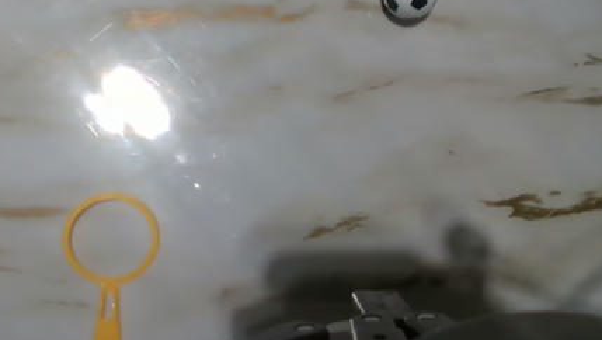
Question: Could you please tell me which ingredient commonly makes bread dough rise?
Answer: Yeast.

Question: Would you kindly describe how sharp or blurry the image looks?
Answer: Somewhat soft and blurry.

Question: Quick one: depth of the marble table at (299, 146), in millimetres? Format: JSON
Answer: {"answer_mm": 426}

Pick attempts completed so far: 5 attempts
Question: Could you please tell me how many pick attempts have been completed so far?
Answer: So far, 5 attempts have been completed.

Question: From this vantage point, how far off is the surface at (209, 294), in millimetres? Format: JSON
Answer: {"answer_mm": 417}

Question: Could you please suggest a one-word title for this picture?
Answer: Tabletop

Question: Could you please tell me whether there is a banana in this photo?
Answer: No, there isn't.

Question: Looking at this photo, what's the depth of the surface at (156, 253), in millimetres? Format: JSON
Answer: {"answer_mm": 411}

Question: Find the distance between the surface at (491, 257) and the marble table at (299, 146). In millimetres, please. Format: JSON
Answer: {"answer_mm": 154}

